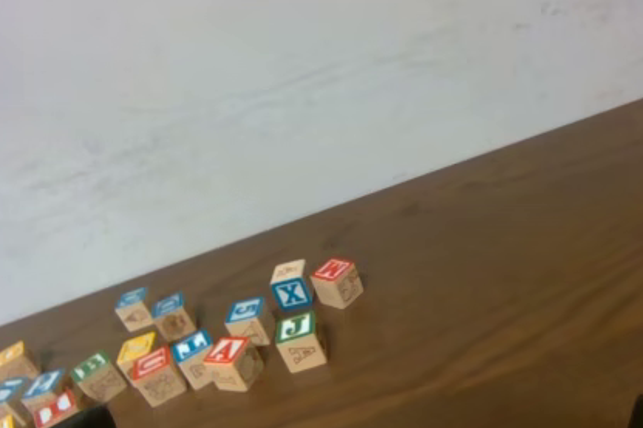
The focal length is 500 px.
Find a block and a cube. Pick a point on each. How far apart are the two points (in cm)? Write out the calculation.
Block: pixel (235, 363), depth ≈ 37.0 cm
Cube: pixel (190, 348), depth ≈ 39.8 cm
Gap across the image ≈ 4.3 cm
Depth gap = 39.8 − 37.0 = 2.8 cm
Total distance = √(gap across the image² + depth gap²) = √(4.3² + 2.8²) = 5.1 cm
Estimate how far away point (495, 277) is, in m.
0.409
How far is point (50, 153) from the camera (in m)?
0.547
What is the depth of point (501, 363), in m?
0.328
